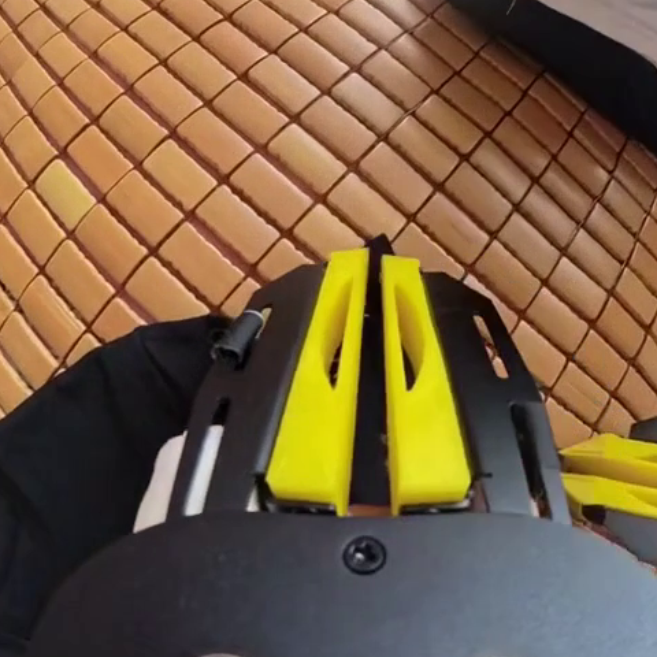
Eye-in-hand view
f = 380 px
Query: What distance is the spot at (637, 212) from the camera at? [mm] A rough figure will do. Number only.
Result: 191
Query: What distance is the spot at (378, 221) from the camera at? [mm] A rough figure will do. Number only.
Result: 176
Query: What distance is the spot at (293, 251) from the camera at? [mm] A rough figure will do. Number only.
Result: 172
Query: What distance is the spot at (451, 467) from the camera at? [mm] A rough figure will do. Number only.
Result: 67
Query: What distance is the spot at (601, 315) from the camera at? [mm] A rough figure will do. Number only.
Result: 189
